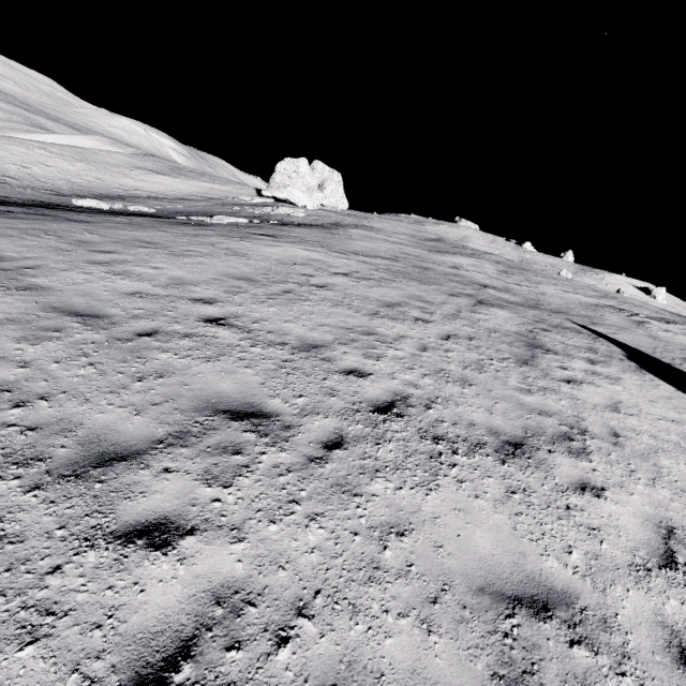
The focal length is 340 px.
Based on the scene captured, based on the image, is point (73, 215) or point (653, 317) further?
point (653, 317)

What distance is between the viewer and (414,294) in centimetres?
1235

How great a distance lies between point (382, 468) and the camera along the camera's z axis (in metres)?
4.67

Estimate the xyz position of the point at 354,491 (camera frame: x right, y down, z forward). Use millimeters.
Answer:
(139, 1834, 4238)

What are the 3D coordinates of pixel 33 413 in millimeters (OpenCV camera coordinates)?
(-3765, 855, 4176)

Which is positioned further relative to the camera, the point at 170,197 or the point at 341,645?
the point at 170,197

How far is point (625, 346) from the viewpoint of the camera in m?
13.1

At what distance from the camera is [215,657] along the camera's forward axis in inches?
101

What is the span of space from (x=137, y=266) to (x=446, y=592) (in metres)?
9.76

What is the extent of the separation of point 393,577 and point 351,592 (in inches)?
19.1

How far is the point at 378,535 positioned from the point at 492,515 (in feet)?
5.40

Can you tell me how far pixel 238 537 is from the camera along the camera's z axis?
11.2ft

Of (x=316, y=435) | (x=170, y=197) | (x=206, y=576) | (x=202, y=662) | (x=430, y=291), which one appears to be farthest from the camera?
(x=170, y=197)

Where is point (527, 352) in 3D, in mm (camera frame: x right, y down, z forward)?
(5306, 261, 9844)

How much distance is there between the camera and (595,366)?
10133 mm

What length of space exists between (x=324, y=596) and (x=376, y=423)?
105 inches

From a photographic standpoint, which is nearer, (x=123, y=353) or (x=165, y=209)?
(x=123, y=353)

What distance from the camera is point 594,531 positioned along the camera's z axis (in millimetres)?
4543

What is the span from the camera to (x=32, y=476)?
11.4 feet

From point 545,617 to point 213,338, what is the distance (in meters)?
6.28

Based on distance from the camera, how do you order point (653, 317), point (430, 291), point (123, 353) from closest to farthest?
point (123, 353) → point (430, 291) → point (653, 317)

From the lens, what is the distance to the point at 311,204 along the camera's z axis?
41.5 metres

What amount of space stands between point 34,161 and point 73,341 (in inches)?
1876
